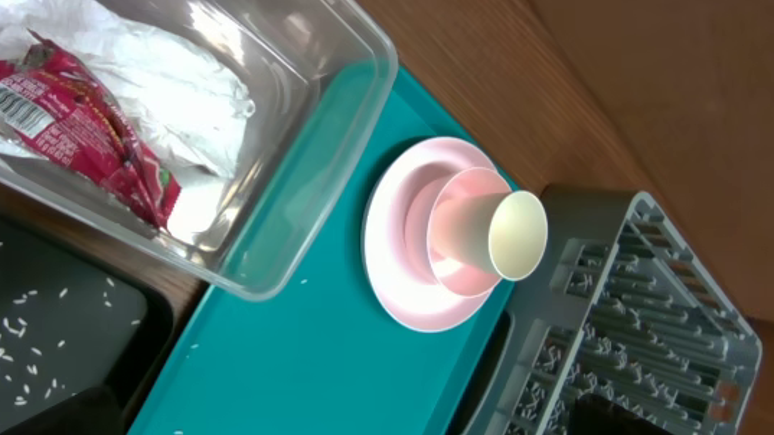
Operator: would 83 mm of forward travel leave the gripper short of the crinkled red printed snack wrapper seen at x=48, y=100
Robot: yes
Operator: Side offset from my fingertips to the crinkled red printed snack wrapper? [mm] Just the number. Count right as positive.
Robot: -156
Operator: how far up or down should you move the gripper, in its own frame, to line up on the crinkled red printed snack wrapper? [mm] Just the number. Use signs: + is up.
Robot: 34
